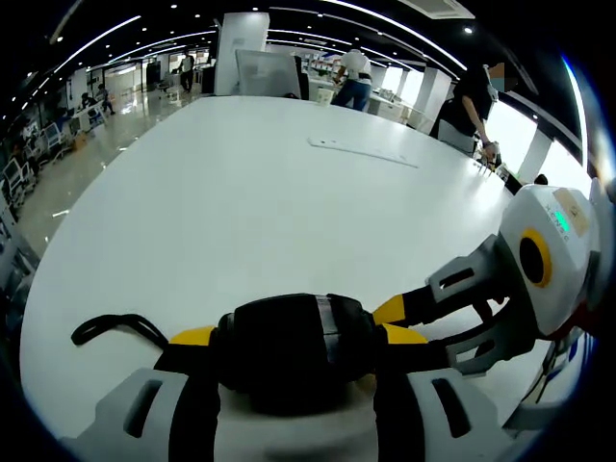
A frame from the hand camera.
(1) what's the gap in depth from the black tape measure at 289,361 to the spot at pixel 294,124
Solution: 0.437 m
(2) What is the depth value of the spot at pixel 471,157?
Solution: 1.014 m
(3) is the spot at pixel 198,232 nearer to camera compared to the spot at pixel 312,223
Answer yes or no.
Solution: yes
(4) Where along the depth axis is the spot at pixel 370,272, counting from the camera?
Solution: 0.205 m
